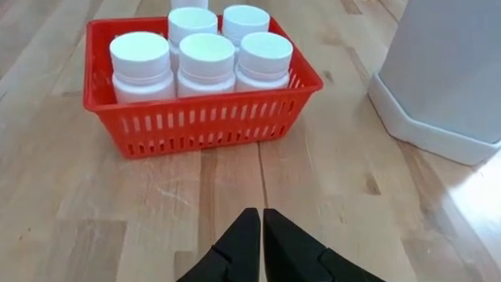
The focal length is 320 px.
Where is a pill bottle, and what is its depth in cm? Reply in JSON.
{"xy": [205, 76], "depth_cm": 20.3}
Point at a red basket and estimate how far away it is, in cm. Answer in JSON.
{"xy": [162, 127], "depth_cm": 21.0}
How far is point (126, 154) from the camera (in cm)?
22.3
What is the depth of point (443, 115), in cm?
23.9
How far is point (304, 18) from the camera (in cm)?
41.8
